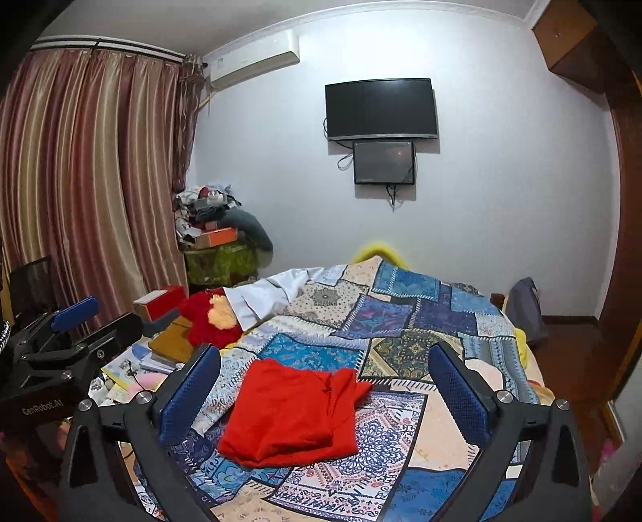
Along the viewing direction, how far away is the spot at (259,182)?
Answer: The spot at (259,182) has a depth from the camera of 188.0 centimeters.
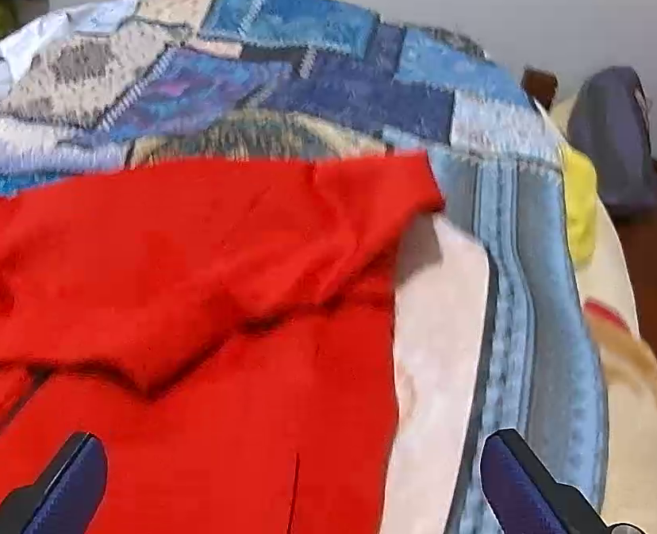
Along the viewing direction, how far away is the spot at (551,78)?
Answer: The spot at (551,78) has a depth from the camera of 83.3 centimeters.
